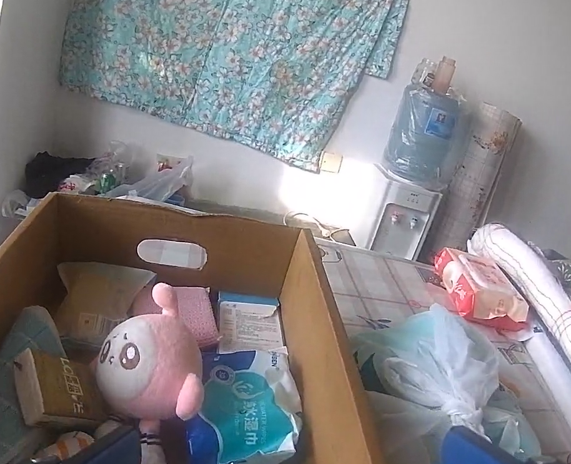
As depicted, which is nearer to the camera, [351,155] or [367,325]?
[367,325]

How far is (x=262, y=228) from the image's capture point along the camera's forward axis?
20.44 inches

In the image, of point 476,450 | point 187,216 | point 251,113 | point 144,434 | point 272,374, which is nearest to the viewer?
point 476,450

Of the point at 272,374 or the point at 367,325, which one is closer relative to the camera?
the point at 272,374

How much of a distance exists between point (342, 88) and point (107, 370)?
186.7 centimetres

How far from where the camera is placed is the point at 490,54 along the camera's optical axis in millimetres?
1930

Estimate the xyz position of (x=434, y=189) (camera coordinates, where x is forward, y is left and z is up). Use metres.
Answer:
(1.945, -0.635, 0.198)

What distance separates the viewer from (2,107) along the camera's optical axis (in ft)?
4.723

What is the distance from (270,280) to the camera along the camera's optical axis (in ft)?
1.779

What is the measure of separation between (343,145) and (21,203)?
1401mm

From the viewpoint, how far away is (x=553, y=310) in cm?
62.9

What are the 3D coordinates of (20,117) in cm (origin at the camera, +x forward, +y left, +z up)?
(160.1, 102.7, 49.9)

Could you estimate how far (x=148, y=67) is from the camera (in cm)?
191.0

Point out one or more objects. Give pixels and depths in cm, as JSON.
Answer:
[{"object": "cardboard box", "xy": [337, 396], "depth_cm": 31.2}, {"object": "plastic bag", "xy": [443, 377], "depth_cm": 36.0}]

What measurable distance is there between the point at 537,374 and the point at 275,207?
5.648 ft

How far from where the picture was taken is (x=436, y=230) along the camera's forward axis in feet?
7.094

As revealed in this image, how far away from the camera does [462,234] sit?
2.109 m

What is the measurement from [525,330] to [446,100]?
1.359 metres
